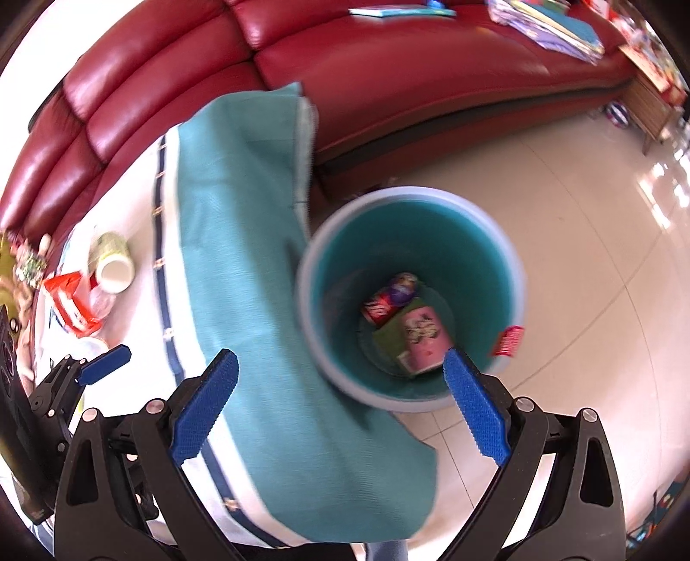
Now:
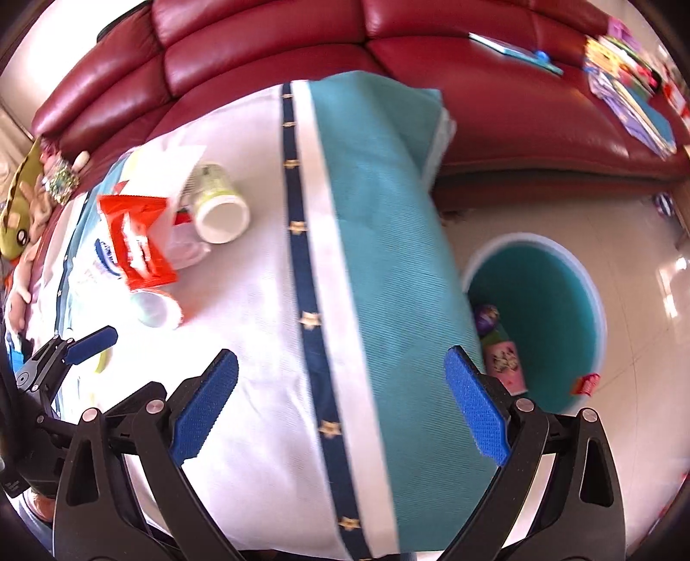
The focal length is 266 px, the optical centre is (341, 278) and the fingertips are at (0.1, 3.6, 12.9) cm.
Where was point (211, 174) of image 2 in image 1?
[104, 241]
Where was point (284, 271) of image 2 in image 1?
[154, 301]
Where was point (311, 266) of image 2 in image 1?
[166, 292]
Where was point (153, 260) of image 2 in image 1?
[84, 316]
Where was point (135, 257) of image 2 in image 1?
[73, 318]
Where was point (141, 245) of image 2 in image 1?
[74, 308]
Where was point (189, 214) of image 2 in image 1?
[96, 277]
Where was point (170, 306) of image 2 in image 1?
[102, 346]
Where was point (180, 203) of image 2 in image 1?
[89, 271]
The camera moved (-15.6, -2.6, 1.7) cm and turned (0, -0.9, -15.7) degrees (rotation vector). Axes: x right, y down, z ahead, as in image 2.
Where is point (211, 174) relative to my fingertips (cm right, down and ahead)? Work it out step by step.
Same point in image 1: (104, 241)
Lens distortion: too large to triangulate
Estimated depth ≈ 23.3 cm
Right of the camera ≈ -13.2 cm
Down from the camera ≈ -10.7 cm
Offset = (right, down, depth) − fingertips = (-13.2, -10.7, 23.3) − (0.1, 3.6, 12.9) = (-13.3, -14.3, 10.4) cm
Between the fingers? no
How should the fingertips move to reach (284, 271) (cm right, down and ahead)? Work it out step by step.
Same point in image 1: (154, 301)
Lens distortion: too large to triangulate
Estimated depth ≈ 23.2 cm
Right of the camera = (x − centre x) × depth / focal length = (284 − 341) × 23.2 / 266 = -5.0 cm
Down from the camera = (y − centre y) × depth / focal length = (271 − 278) × 23.2 / 266 = -0.6 cm
Offset = (right, down, depth) − fingertips = (-5.0, -0.6, 23.2) − (0.1, 3.6, 12.9) = (-5.1, -4.2, 10.3) cm
Between the fingers? no
